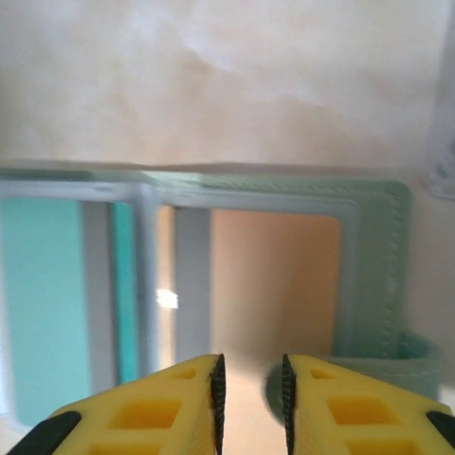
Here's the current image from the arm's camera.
If someone behind the camera can't find the tan card at (276,284), should I say check to the right or left of the teal card at (39,294)?
Answer:
right
If the robot grabbed the teal card at (39,294) when it meant to grab the tan card at (276,284), did it err to the right or left?
Answer:
left
Would the part of the holder at (371,275) be in the half of this photo touching the neighbouring image if the neighbour went on the right?
Answer:
yes
Suppose you stand behind the camera facing the same way. Which shoulder, right or left, is the holder at (371,275) farther from?
Answer:
left
